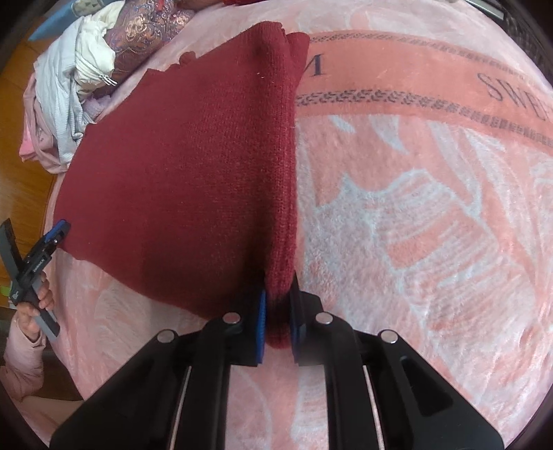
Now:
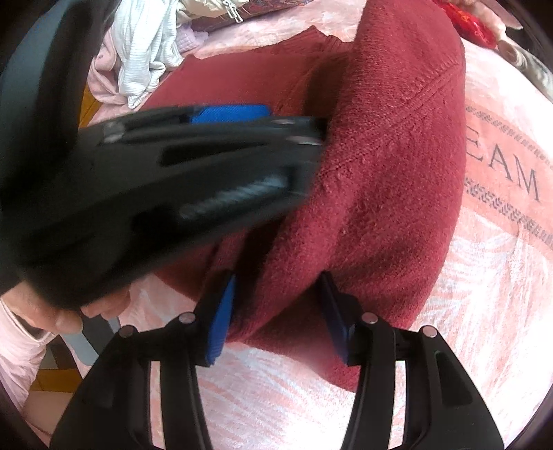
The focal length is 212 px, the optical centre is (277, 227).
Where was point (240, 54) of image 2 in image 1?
[112, 113]
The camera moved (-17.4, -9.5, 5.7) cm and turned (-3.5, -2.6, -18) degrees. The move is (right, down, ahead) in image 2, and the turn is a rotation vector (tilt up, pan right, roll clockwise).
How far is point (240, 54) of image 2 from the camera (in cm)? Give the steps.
Same point in image 1: (112, 113)
Lens distortion: too large to triangulate
Depth ≈ 21.3 cm
